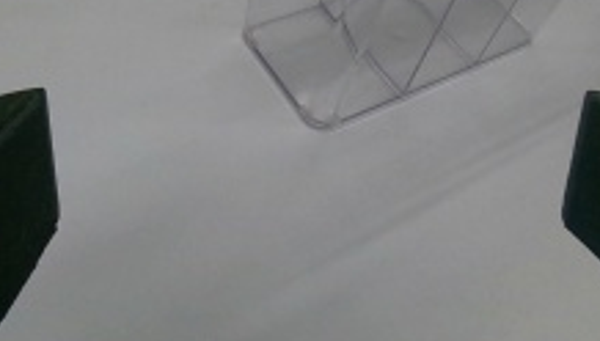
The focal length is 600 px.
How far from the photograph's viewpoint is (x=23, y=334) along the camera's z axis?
16.6 cm

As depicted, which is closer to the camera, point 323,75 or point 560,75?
point 323,75

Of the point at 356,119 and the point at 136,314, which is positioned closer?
the point at 136,314

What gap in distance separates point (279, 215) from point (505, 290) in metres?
0.078

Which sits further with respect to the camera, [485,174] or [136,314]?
[485,174]

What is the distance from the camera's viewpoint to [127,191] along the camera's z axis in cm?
19.5

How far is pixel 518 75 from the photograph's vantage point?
0.861 ft

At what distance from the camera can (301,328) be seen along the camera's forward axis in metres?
0.183

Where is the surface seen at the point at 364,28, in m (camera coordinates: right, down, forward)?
(0.020, -0.043, 0.181)

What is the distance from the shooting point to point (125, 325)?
0.567ft

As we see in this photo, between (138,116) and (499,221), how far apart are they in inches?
5.28

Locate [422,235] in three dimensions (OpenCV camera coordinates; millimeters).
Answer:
(41, 22, 209)

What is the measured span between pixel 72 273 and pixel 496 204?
14.7 centimetres

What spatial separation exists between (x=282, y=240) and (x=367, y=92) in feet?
0.203

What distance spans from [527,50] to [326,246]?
0.470 feet

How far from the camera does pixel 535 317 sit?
201 millimetres

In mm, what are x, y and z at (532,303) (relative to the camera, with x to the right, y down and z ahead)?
(76, 43, 203)

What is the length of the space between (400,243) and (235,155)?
0.064 metres

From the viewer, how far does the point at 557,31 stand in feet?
0.934

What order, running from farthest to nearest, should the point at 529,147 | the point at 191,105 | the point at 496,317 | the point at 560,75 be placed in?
the point at 560,75
the point at 529,147
the point at 191,105
the point at 496,317

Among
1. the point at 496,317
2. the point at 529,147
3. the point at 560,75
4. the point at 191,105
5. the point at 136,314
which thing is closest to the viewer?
the point at 136,314

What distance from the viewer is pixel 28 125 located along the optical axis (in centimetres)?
8.5

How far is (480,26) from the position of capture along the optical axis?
226mm
